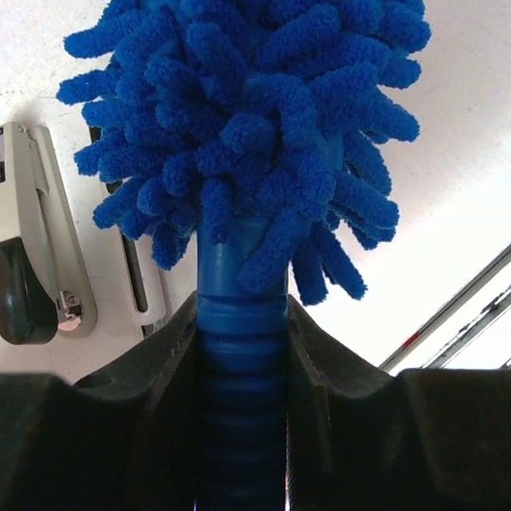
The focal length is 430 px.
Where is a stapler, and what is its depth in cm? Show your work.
Position in the image: (42, 296)
Edges: (10, 123), (50, 339)
Size in the image = sqrt((50 - 10)^2 + (339 - 123)^2) = 220 px
Physical size: about 14.4 cm
Depth = focal length * physical size / size in the image = 430 * 14.4 / 220 = 28.1 cm
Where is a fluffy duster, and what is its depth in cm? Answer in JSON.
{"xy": [238, 103], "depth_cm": 9.9}
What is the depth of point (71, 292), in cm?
29.6
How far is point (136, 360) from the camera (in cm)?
8.6
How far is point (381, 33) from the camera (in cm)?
10.3
